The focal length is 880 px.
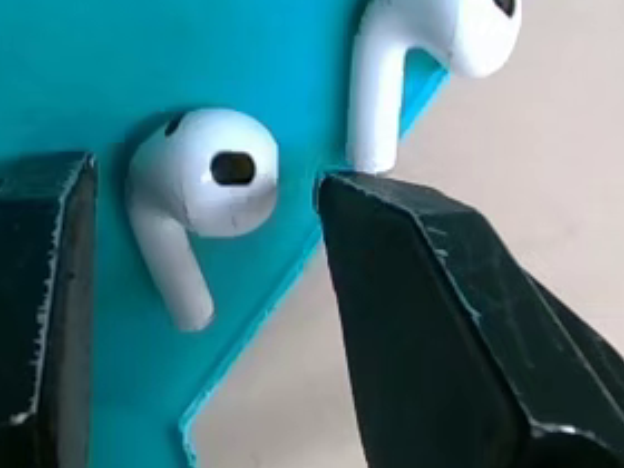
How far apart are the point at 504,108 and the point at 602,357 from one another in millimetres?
54

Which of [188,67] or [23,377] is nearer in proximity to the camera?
[23,377]

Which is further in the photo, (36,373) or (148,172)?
(148,172)

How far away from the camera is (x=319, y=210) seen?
0.112 m

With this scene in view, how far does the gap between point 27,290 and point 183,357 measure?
0.050 meters

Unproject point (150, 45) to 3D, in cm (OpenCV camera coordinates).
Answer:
(-1.7, -2.1, 9.4)

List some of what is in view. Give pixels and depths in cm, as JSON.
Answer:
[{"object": "earbuds", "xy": [217, 166], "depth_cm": 9.8}]

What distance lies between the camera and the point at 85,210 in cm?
9.3

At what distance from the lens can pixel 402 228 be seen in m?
0.089

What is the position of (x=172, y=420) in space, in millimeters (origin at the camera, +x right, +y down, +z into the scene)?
(-19, 25, 123)

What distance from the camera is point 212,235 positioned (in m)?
0.102

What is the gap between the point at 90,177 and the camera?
0.311 feet

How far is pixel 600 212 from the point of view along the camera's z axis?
0.458ft

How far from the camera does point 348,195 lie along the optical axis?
10.4 cm

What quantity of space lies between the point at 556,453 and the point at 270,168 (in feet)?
0.152

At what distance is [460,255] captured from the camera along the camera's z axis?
8.2cm

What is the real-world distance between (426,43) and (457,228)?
24 millimetres

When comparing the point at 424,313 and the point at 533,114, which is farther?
the point at 533,114
